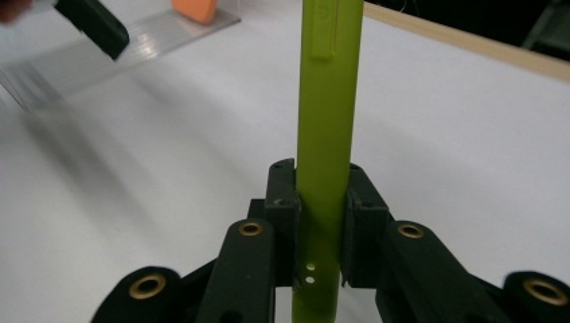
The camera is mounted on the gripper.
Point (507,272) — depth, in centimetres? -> That's 16.2 cm.
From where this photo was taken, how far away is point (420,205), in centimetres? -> About 19.1 cm from the camera.
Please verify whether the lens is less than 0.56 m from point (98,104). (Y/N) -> Y
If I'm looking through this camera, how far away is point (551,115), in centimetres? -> It's about 25.0 cm away.
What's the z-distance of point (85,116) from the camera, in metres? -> Somewhere near 0.250 m.
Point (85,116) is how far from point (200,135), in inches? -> About 4.2 in, straight-line.
